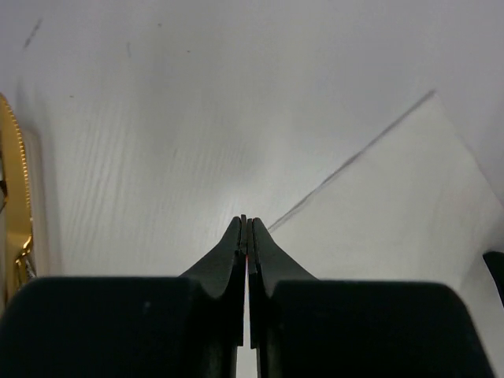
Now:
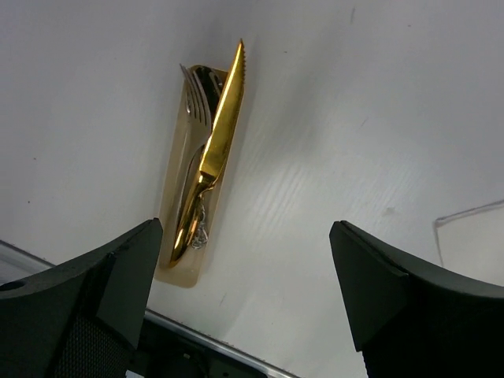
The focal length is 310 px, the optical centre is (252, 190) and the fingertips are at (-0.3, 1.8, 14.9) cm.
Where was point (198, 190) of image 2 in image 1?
[15, 260]
